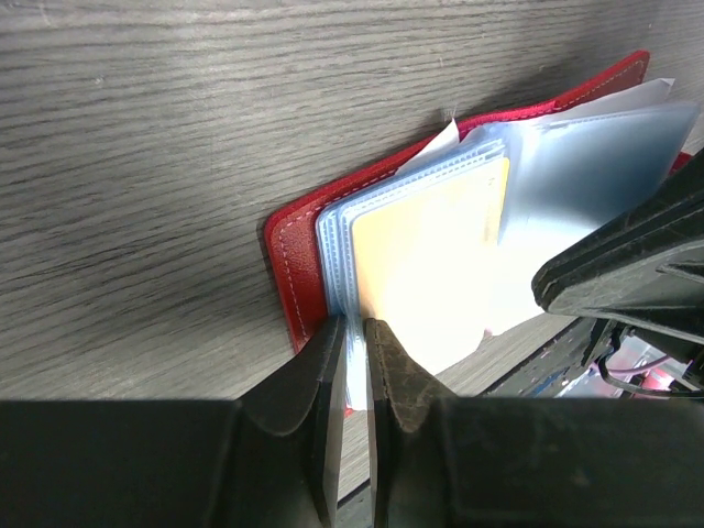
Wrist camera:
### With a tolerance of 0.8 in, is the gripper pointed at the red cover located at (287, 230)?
No.

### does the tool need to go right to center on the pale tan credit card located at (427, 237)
Yes.

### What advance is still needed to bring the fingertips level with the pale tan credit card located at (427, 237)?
Approx. 1.9 cm.

